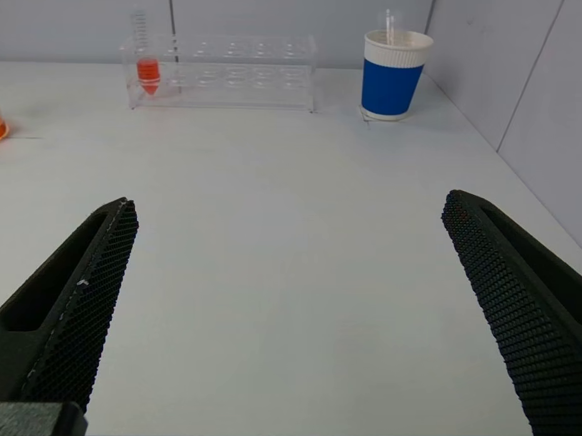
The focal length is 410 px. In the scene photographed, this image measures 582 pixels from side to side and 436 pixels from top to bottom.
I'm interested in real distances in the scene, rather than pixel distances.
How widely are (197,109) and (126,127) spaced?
94mm

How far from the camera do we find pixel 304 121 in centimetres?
49.7

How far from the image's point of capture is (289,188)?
1.251 feet

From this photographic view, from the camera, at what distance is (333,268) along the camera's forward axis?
302 mm

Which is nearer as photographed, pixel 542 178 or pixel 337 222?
pixel 337 222

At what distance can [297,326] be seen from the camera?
25.8cm

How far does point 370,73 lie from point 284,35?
9.07 inches

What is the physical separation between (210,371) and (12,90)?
530mm

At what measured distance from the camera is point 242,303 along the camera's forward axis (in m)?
0.268

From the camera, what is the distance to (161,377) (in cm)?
22.2

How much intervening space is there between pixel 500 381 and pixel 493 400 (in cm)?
1.4

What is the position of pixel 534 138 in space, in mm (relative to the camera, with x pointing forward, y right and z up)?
(404, 229, 75)

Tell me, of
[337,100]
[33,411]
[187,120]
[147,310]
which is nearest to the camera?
[33,411]

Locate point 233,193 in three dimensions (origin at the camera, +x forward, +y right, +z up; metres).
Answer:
(0.370, -0.053, 0.022)

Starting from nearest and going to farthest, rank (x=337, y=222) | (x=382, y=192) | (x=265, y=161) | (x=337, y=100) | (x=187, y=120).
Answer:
(x=337, y=222) < (x=382, y=192) < (x=265, y=161) < (x=187, y=120) < (x=337, y=100)

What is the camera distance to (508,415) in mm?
222

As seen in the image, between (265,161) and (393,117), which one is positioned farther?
(393,117)

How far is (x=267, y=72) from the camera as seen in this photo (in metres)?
0.589

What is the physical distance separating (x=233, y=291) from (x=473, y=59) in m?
0.432

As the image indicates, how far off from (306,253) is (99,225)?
216 mm

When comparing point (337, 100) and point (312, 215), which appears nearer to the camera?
point (312, 215)

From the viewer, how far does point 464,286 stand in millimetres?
296

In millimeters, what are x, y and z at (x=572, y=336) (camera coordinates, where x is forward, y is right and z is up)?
(77, 51, -22)
